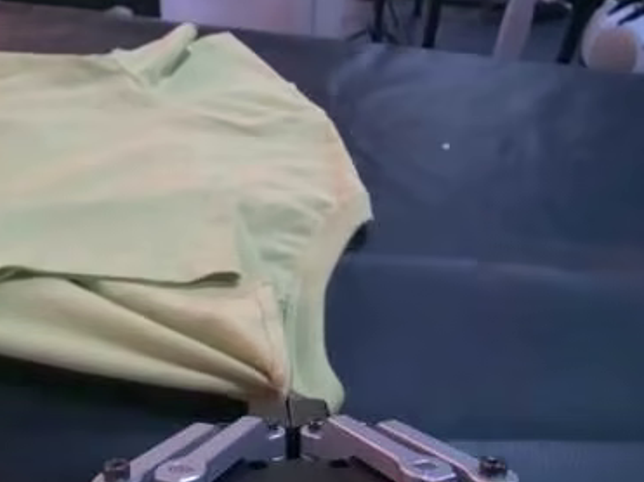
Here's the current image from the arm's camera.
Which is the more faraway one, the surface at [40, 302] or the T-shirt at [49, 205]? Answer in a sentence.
I think the T-shirt at [49, 205].
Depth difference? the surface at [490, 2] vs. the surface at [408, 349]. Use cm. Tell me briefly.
About 310.6 centimetres.
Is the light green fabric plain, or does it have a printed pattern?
The light green fabric is plain, with only folds and creases showing.
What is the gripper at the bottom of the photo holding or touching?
The edge of the pale green fabric
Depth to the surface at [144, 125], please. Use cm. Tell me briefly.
40.0 centimetres.
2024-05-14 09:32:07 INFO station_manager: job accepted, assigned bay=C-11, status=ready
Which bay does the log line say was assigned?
The assigned bay is C-11.
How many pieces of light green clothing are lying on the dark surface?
One
